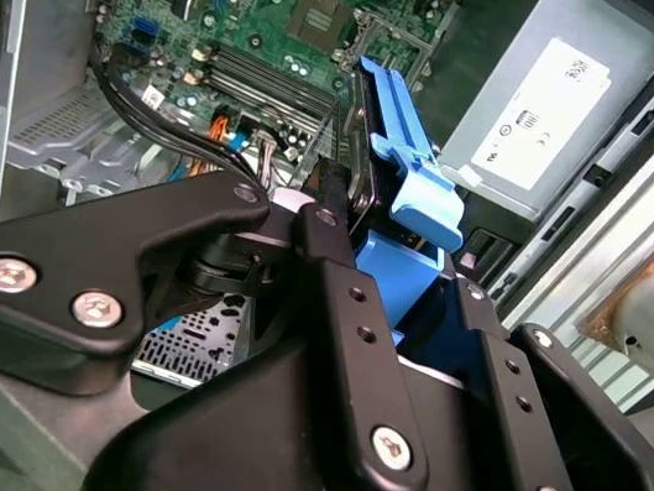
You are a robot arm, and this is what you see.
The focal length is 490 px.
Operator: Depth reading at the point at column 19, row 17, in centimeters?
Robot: 24.9 cm
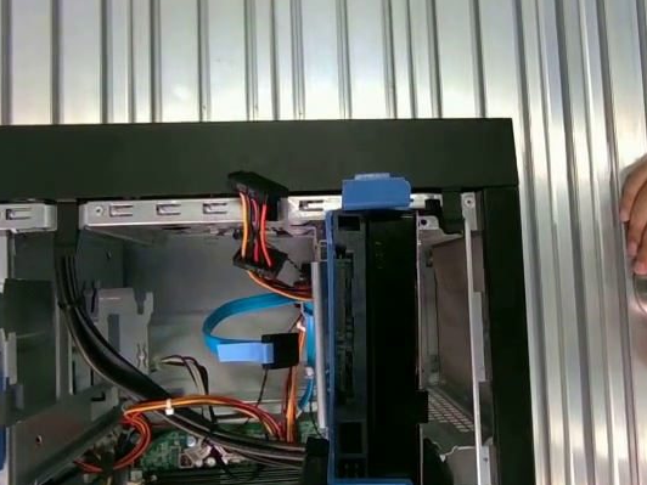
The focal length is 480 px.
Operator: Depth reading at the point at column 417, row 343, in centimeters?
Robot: 12.4 cm
